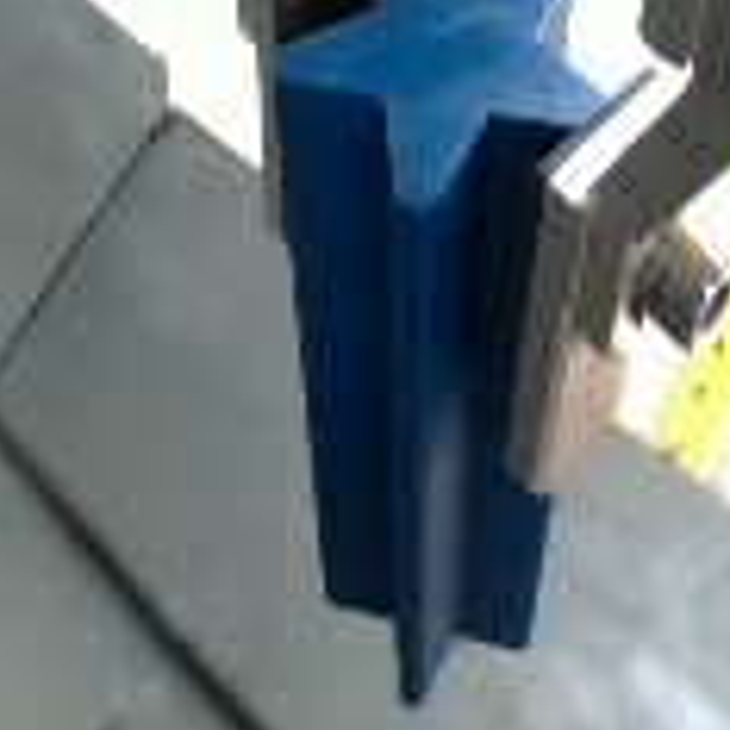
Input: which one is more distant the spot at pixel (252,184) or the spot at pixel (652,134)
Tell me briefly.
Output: The spot at pixel (252,184) is further.
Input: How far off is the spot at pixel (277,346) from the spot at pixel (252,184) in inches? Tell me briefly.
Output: 4.5 in
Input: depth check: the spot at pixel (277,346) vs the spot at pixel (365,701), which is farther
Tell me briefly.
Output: The spot at pixel (277,346), I'd say.
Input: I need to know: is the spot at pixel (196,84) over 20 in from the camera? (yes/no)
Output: Yes.
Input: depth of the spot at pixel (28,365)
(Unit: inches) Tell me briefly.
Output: Depth: 18.9 in.
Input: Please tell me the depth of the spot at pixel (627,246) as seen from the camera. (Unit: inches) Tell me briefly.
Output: About 4.0 in from the camera.
